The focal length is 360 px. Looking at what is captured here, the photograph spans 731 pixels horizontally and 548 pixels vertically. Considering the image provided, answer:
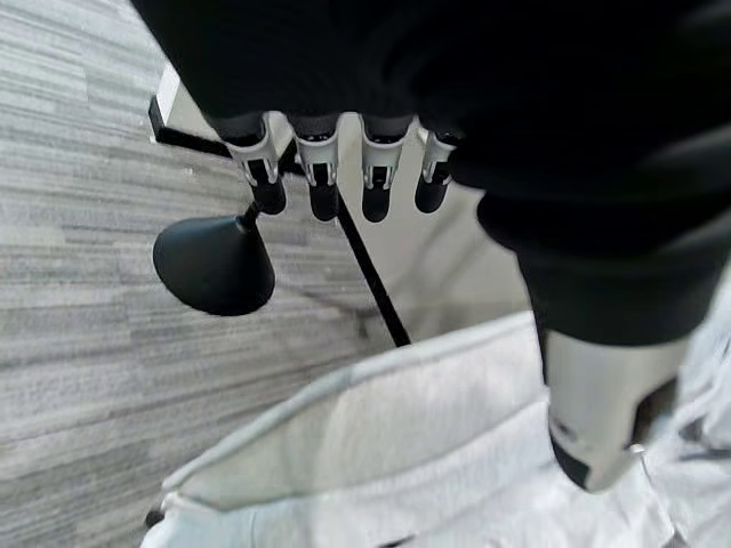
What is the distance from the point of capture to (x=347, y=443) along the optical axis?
228mm

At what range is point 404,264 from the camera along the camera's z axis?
1047 mm

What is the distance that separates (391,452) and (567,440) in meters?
0.162

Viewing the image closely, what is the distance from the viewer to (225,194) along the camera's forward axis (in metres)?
0.957

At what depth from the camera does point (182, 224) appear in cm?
79.9

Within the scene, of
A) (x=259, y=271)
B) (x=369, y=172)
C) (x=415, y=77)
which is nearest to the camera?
(x=415, y=77)

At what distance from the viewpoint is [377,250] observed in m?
1.126

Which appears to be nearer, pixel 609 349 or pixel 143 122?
pixel 609 349

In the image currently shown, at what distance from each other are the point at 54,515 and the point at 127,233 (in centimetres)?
50.9

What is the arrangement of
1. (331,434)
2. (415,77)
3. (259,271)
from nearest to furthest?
(415,77) → (331,434) → (259,271)

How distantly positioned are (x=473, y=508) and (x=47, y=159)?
96.8 cm

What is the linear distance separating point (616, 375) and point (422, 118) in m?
0.069

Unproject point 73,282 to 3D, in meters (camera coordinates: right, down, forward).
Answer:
(-0.534, -0.017, 0.639)

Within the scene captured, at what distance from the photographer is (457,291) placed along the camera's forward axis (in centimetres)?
91.7

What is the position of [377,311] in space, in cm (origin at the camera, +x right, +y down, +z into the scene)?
(1.7, 5.8, 109.8)

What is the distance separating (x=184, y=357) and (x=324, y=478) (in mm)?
554

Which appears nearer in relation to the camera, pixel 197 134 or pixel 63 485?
pixel 63 485

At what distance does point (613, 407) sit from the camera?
84 mm

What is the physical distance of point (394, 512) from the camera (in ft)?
0.830

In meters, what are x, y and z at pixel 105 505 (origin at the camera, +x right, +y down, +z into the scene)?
(-0.384, 0.308, 0.511)

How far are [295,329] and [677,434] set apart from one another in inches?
28.25

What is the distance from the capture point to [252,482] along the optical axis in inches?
9.43

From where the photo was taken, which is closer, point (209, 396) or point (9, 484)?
point (9, 484)
